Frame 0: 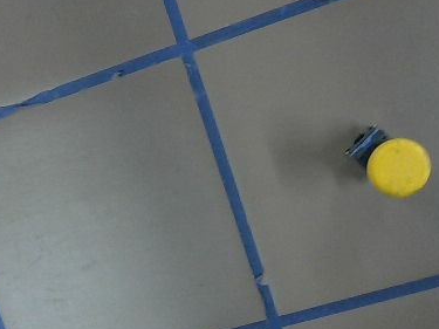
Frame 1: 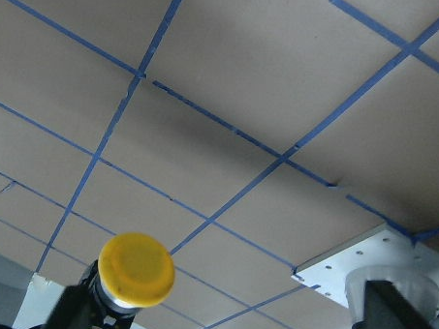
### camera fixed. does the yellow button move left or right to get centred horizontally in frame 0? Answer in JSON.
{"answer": "left"}

